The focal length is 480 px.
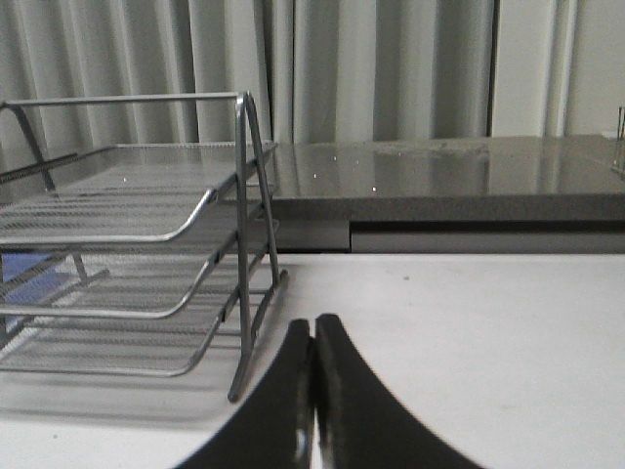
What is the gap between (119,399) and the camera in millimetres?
452

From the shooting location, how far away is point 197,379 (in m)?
0.475

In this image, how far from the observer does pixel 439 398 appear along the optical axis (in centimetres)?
43.2

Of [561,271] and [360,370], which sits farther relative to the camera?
[561,271]

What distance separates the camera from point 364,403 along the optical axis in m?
0.075

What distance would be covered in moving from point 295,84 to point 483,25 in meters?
0.473

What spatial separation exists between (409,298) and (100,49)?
3.752 feet

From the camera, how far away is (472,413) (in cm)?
41.1

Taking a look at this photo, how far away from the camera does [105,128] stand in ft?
4.537

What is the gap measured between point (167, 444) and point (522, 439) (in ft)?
0.930

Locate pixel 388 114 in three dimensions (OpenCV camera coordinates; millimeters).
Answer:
(211, -291, 1292)

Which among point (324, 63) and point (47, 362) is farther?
point (324, 63)

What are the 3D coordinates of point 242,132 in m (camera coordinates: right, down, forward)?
(-0.066, -0.089, 0.473)

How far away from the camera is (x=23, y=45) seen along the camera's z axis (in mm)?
1344

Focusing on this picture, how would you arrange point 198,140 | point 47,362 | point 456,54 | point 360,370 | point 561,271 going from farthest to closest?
1. point 198,140
2. point 456,54
3. point 561,271
4. point 47,362
5. point 360,370

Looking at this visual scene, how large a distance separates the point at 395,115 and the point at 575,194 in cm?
67.7

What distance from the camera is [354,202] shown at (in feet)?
2.415

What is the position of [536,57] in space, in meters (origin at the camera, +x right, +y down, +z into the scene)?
(0.534, -0.390, 1.140)

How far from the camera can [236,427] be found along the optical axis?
0.070 metres

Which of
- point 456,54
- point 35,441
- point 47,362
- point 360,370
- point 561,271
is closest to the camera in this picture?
point 360,370

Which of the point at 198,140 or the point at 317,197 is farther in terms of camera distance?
the point at 198,140

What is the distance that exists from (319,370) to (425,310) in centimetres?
52.1

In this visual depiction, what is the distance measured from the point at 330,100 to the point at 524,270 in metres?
0.785
